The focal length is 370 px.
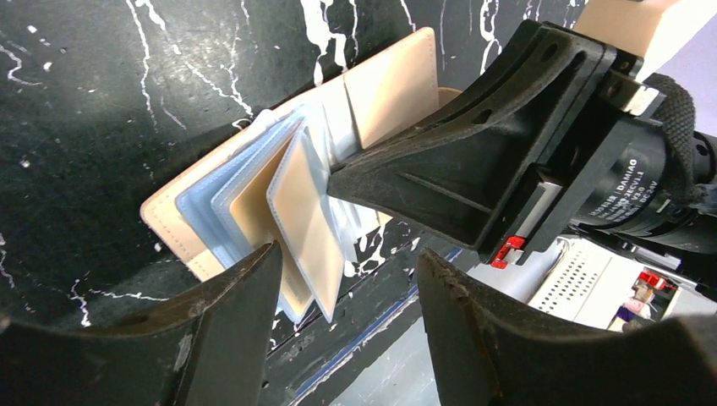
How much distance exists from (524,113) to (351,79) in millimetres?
77

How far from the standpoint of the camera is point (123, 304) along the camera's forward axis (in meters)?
0.147

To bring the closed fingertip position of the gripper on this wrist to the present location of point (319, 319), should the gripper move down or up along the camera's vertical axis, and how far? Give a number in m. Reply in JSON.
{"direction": "down", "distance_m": 0.062}

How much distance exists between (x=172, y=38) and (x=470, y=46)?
0.185 meters

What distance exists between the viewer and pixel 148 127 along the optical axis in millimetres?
125

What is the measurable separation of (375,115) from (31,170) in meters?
0.139

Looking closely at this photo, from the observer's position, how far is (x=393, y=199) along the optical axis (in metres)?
0.183

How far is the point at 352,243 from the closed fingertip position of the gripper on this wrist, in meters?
0.081

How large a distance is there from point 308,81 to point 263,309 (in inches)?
3.92

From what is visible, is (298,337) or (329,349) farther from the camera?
(329,349)

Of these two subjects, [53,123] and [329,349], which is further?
[329,349]

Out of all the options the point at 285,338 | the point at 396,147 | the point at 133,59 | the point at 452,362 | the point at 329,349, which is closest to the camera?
the point at 452,362

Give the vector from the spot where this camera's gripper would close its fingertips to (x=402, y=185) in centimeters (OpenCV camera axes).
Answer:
(2.7, -2.8, 2.9)

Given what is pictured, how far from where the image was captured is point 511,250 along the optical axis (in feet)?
0.552

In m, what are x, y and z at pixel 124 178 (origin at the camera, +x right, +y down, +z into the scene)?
(-0.080, -0.010, 0.127)

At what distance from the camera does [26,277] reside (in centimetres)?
11.9

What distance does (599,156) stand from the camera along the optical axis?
0.452ft

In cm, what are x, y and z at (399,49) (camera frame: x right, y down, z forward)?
(2.4, -7.8, 18.1)

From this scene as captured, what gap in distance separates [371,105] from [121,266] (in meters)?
0.131

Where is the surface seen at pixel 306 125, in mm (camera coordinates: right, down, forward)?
(-20, -36, 161)

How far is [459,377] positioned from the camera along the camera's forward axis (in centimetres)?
8.7

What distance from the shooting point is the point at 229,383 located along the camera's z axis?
8.6 centimetres

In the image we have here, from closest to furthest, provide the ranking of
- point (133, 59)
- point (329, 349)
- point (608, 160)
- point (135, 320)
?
point (135, 320) → point (133, 59) → point (608, 160) → point (329, 349)

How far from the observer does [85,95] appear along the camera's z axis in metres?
0.109

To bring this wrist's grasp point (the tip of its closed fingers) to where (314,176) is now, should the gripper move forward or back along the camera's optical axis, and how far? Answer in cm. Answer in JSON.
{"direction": "forward", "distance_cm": 2.3}

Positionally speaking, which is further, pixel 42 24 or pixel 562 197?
pixel 562 197
